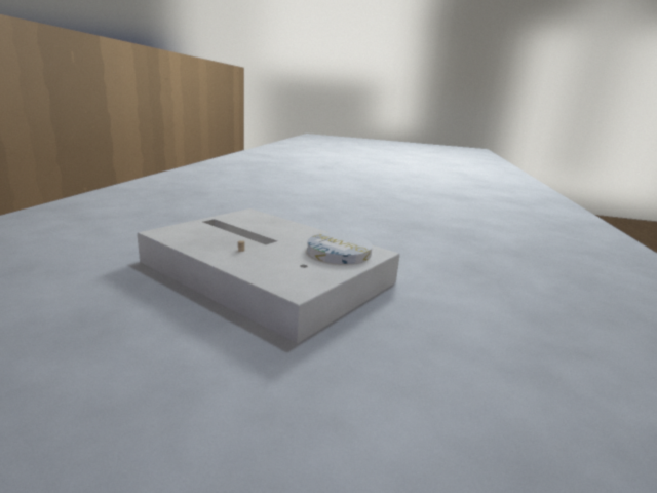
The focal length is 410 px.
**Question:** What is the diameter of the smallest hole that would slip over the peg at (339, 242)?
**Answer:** around 1.8 inches

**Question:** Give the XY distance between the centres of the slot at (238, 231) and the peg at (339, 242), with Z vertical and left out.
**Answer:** around 3.3 inches

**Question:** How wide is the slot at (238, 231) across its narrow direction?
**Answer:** around 0.5 inches

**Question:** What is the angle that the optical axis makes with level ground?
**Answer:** around 20°

